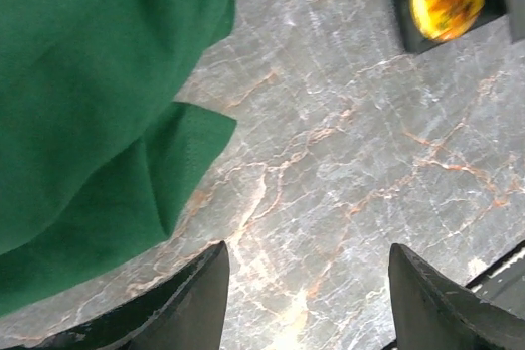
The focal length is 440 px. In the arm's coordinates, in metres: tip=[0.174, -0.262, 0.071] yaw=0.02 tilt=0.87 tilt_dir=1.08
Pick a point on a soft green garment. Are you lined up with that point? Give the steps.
Soft green garment: pixel (48, 157)
Where the gripper would land if lowered vertically: (242, 223)
Gap right in the picture ~ -0.074 m
Gap up in the picture ~ 0.035 m
Picture right, in the arm's axes = (cos(yaw), sin(yaw)) = (cos(0.02), sin(0.02)) = (1.000, 0.020)
Picture up, in the arm's axes = (-sin(yaw), cos(yaw)) = (-0.020, 1.000)
Move = gap right * picture right + gap up * picture up = -0.074 * (1.000, 0.020) + 0.035 * (-0.020, 1.000) = (-0.075, 0.034) m
Goal = tip + move = (0.174, -0.262) + (-0.075, 0.034) = (0.099, -0.228) m
Distance to move = sqrt((-0.075)**2 + 0.034**2) = 0.082 m
Lined up (within 0.02 m)? 0.082 >= 0.02, so no
